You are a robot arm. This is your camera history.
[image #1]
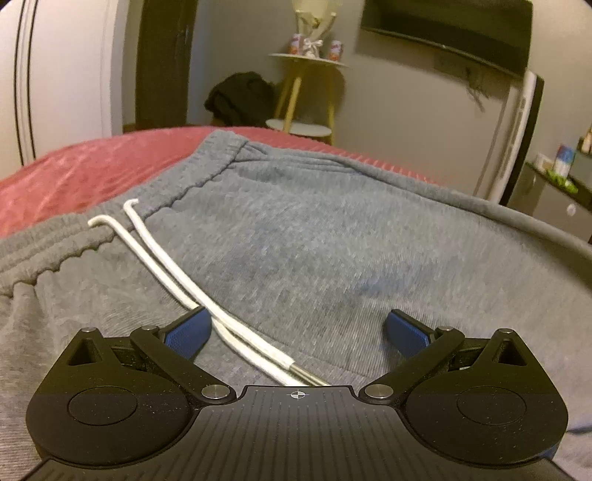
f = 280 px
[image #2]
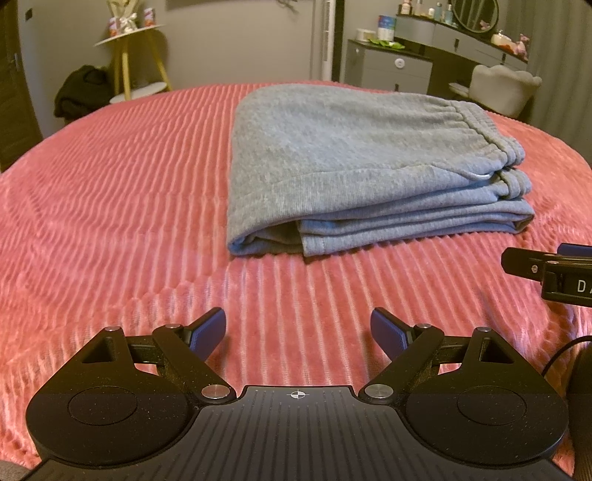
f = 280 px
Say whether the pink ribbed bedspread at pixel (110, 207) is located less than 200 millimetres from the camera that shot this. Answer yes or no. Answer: No.
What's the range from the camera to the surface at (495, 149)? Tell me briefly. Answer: About 230 millimetres.
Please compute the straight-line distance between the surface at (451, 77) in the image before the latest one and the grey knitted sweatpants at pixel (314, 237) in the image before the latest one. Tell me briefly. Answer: That's roughly 1597 millimetres.
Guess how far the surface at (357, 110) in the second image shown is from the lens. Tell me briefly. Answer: Estimated at 292 millimetres.
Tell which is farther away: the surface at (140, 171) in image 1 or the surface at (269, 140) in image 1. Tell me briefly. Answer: The surface at (269, 140) in image 1, it's more distant.
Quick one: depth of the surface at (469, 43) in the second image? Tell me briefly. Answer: I'd say 1017 millimetres.
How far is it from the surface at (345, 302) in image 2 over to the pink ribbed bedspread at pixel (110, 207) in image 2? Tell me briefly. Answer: roughly 256 millimetres
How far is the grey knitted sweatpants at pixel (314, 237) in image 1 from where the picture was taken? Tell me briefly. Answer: Estimated at 193 millimetres.
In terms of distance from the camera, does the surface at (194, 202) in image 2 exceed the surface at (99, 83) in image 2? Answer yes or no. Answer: No.
